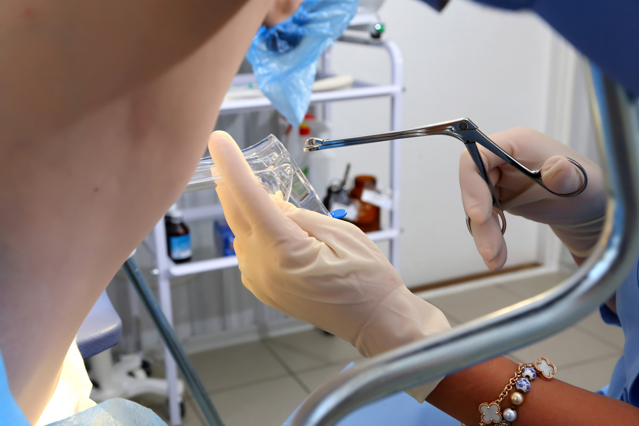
The distance from the camera to the clear plastic device comes out to 54 centimeters.
The distance from the camera to the blue labeled bottle at (178, 236) comes out to 111 centimeters.
The distance from the camera to the white latex glove at (317, 266) comes out to 47 centimeters.
The distance from the camera to the stainless steel forceps comes out to 53 centimeters.
The distance from the camera to the surface at (280, 4) comes out to 40 centimeters.
The distance from the camera to the surface at (36, 198) comes out to 38 centimeters.
In this image, the depth of the surface at (528, 95) is roughly 158 centimeters.
Measured from the camera, the surface at (429, 186) is 154 centimeters away.
